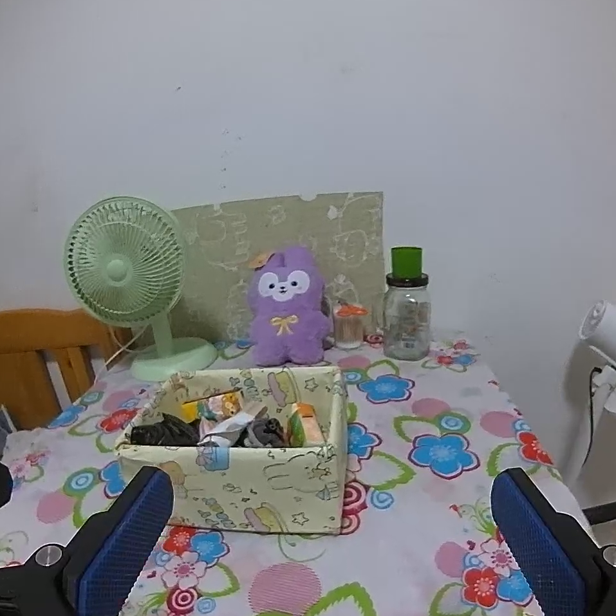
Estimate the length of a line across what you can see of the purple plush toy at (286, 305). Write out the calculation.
Real size ≈ 12.6 cm
Edge pixels: (251, 307), (322, 304)
Apparent size = sqrt((322 - 251)^2 + (307 - 304)^2) = 71 px
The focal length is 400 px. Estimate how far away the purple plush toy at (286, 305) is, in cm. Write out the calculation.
Distance = focal length * real size / apparent size = 400 * 12.6 / 71 = 71.0 cm
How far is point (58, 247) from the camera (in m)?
0.733
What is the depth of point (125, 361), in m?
0.744
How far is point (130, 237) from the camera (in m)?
0.527
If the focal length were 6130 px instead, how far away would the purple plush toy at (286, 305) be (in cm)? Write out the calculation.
Distance = focal length * real size / apparent size = 6130 * 12.6 / 71 = 1087.9 cm
